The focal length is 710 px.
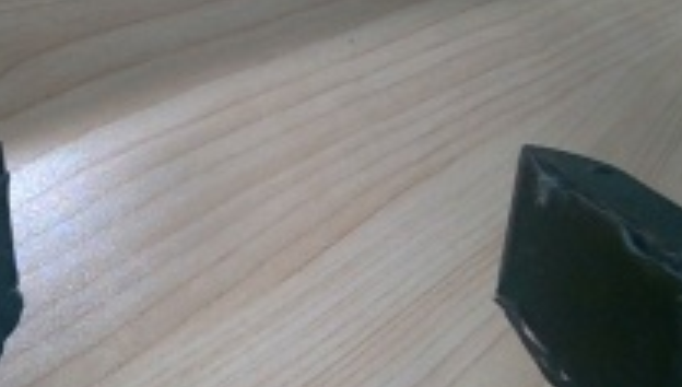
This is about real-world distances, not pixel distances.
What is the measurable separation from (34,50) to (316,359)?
0.322 ft

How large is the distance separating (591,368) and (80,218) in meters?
0.10

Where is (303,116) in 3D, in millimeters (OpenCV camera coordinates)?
(-11, -22, 201)

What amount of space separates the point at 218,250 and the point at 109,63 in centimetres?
5.3

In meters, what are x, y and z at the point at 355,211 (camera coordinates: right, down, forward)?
(0.003, 0.005, 0.198)

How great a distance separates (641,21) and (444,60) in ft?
0.52

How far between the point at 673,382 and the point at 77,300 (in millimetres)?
105

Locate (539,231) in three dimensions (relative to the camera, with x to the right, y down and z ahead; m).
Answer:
(0.027, 0.005, 0.104)

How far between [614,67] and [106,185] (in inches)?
9.69

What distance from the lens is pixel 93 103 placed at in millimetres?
161

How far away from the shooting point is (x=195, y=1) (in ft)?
0.64

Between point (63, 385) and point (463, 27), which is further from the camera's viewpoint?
point (463, 27)

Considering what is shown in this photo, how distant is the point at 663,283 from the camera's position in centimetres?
8.2

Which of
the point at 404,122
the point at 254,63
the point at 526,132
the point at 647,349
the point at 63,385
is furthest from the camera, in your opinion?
the point at 526,132

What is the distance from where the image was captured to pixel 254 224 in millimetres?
175

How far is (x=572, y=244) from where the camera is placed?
0.10 meters

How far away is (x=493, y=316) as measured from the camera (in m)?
0.21

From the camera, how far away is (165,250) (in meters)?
0.16

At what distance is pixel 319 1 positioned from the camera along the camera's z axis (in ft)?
0.75

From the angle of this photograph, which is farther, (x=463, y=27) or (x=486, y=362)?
(x=463, y=27)

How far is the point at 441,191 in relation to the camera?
0.22 m

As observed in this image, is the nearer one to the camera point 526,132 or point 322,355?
point 322,355

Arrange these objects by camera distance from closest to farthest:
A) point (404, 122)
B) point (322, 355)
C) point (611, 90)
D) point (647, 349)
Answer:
point (647, 349) → point (322, 355) → point (404, 122) → point (611, 90)
